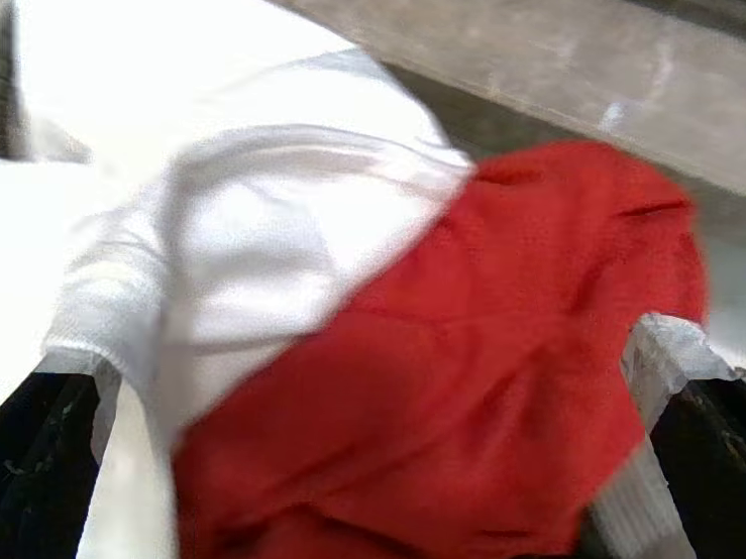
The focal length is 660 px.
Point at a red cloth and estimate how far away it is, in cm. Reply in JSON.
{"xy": [405, 457], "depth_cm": 17.5}
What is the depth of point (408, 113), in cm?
20.0
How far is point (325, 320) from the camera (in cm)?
18.1
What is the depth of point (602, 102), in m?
0.335
